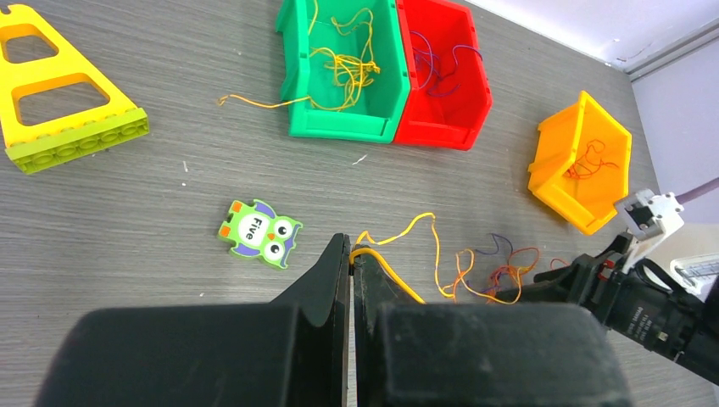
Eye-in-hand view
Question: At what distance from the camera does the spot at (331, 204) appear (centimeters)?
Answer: 39.8

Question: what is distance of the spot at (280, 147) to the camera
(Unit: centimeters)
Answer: 38.9

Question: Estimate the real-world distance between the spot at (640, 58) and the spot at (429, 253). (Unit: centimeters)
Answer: 75.0

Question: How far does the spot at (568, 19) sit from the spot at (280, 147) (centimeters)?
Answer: 63.7

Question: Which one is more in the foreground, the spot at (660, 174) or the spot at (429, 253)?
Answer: spot at (429, 253)

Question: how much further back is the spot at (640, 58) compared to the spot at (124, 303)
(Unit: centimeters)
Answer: 50.6

